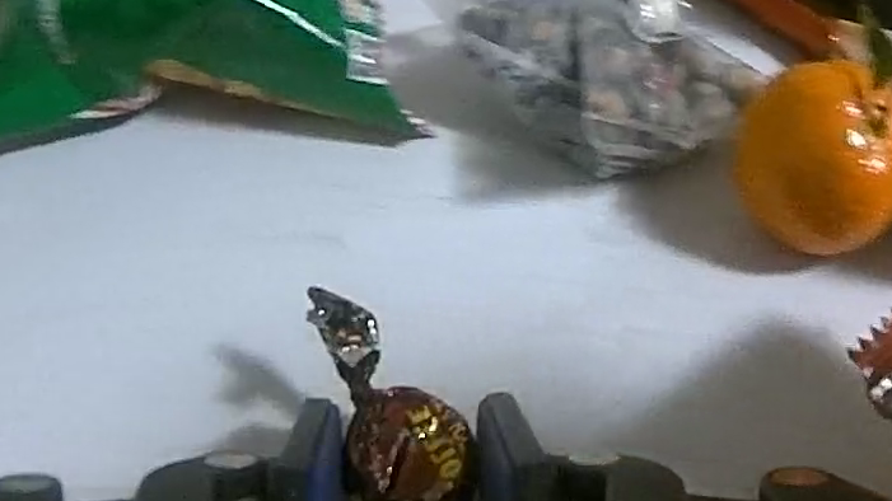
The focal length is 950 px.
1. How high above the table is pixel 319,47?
1.2 inches
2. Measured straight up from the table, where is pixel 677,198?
0.0 inches
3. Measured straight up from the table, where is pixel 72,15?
1.7 inches
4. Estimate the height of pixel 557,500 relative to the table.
2.0 inches
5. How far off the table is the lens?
6.0 inches
